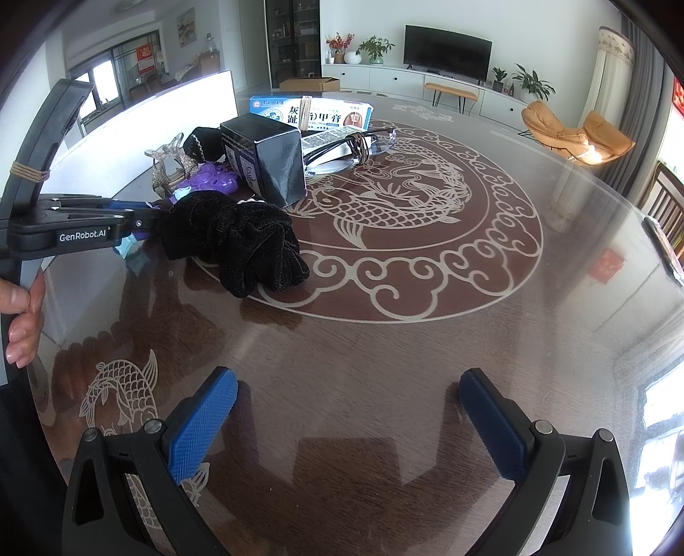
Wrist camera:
Give me the depth of the purple toy at x=209, y=181. [centimetres]
18.8
Depth estimate for the spot at pixel x=166, y=286, please. [centimetres]
14.6
What is the direct line distance between the purple toy at x=209, y=181 and the spot at pixel x=504, y=378? [centimetres]
25.3
